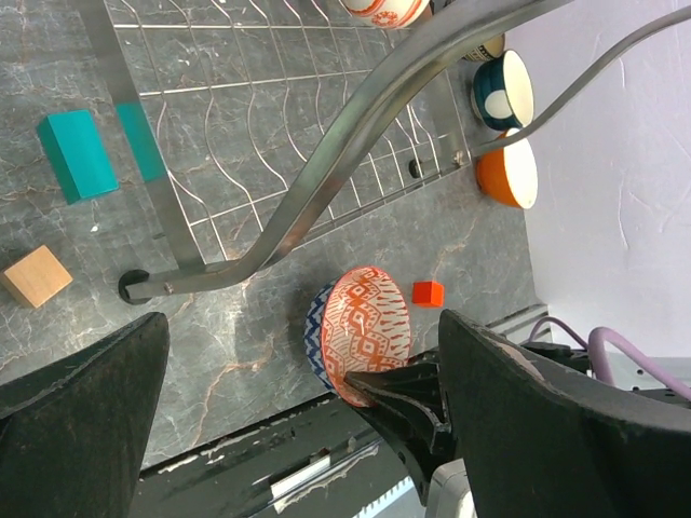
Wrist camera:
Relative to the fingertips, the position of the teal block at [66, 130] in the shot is higher.
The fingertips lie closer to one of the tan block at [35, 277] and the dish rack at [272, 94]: the tan block.
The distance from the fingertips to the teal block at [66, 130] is 20.5 cm.
